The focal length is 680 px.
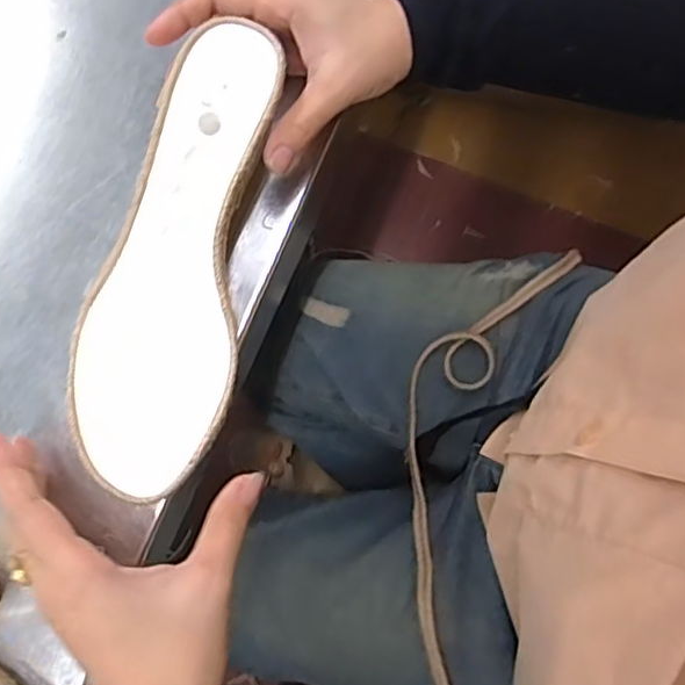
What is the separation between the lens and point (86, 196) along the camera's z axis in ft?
1.251

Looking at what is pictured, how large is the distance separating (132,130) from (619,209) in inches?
41.44

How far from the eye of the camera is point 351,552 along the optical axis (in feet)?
1.789

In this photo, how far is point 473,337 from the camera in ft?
1.711

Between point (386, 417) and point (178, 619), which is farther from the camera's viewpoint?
point (386, 417)

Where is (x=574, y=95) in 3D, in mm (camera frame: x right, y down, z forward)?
(131, -141, 385)

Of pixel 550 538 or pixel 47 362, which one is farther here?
pixel 47 362

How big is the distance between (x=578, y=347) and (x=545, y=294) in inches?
8.33

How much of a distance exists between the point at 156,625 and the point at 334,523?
0.323 m

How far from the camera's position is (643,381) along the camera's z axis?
11.26 inches

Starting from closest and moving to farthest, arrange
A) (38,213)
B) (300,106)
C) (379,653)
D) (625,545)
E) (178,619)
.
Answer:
(625,545) < (178,619) < (300,106) < (38,213) < (379,653)

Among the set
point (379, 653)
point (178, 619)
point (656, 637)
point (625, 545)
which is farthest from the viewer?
point (379, 653)

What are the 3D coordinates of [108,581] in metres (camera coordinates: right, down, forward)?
(-0.098, 0.099, 0.288)

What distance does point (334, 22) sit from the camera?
32.8cm

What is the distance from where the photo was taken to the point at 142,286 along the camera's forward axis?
35.2 centimetres

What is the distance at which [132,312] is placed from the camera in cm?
35.3

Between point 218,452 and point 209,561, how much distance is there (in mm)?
753

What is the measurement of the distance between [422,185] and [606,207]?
0.331 m

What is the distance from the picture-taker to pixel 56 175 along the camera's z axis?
38.0 centimetres

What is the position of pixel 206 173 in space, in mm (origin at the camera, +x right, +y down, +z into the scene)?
(-71, -87, 340)

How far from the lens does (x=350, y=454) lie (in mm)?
651
